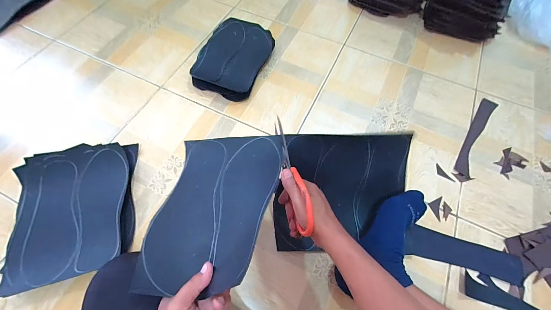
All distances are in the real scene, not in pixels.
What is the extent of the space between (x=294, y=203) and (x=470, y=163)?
0.502 m

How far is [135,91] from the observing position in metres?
0.664

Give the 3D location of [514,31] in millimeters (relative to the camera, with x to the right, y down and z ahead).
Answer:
(781, -403, 794)

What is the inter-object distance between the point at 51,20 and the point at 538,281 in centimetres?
141.7

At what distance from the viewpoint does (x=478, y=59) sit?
0.753 meters

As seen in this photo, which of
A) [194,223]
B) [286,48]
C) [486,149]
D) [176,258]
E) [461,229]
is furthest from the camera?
[286,48]

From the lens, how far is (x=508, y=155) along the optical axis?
1.965 ft

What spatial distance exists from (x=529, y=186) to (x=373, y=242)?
0.429 metres

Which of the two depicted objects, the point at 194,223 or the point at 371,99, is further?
the point at 371,99

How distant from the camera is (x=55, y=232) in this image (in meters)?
0.471

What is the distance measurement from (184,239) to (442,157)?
1.979 feet

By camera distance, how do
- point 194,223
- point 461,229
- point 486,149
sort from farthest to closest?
point 486,149
point 461,229
point 194,223

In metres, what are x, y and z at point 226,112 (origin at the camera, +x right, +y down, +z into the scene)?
(-0.128, -0.111, 0.637)

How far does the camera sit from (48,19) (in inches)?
30.37

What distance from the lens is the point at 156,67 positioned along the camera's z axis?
0.706 m

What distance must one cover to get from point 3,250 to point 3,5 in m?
0.789

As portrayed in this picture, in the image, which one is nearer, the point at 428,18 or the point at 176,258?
the point at 176,258

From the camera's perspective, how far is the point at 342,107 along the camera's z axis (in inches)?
25.94

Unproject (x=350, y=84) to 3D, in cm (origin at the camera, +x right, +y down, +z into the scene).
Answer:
(21.2, -19.9, 68.9)

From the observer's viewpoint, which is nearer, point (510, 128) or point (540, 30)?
point (510, 128)

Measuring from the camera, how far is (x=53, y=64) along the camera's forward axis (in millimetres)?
691

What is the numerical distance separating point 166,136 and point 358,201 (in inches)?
18.70

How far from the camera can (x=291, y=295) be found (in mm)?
460
